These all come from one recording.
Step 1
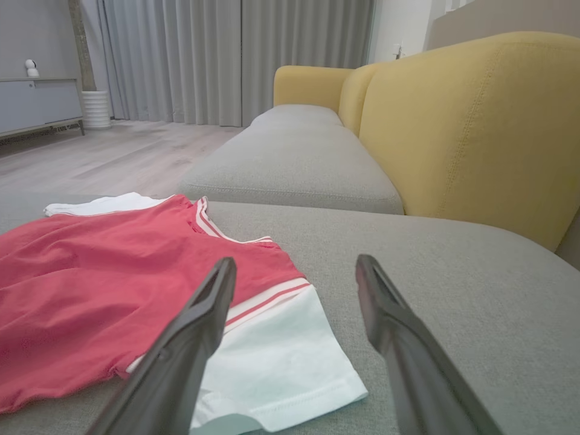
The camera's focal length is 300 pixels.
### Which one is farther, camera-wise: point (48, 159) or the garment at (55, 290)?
point (48, 159)

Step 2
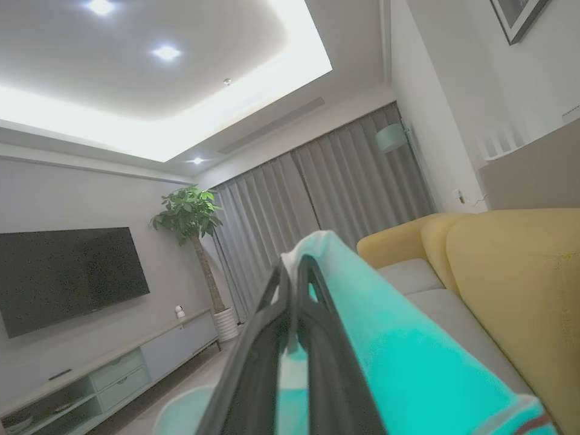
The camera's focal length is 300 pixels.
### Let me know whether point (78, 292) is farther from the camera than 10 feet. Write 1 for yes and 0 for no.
0

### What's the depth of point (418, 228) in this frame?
9.2 feet

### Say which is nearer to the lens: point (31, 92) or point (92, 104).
point (31, 92)

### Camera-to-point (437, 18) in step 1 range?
5.1 feet

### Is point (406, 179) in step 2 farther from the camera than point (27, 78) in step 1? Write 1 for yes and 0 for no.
1

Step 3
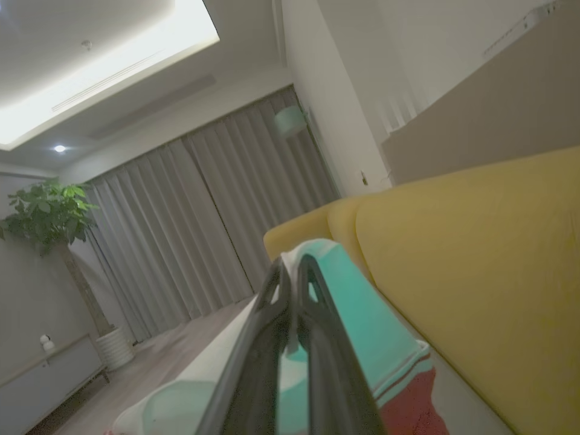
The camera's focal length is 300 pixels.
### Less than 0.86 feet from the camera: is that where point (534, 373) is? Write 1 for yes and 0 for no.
0

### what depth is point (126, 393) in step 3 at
7.0 feet

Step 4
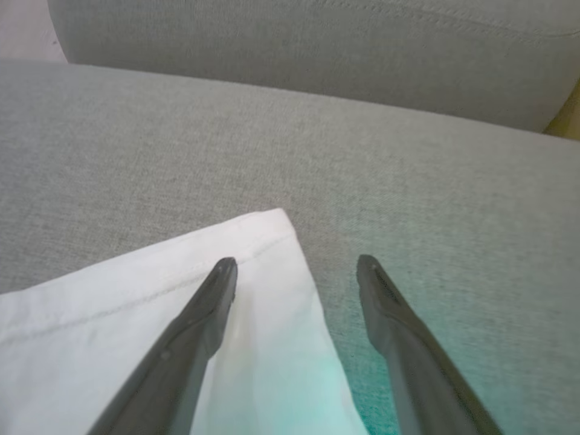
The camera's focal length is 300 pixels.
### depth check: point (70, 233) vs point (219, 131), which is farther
point (219, 131)

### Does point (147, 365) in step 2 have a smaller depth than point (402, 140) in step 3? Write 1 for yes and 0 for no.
0

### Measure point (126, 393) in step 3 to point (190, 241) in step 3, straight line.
6.1 feet

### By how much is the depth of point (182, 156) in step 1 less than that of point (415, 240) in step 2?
1.5 feet

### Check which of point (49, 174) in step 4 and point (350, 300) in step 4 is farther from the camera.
point (49, 174) in step 4

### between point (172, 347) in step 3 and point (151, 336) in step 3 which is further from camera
point (151, 336) in step 3

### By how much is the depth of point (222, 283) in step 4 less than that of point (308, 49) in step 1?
11.2 feet

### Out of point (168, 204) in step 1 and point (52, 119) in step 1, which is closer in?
point (168, 204) in step 1

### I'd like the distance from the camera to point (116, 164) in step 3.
12.1 feet

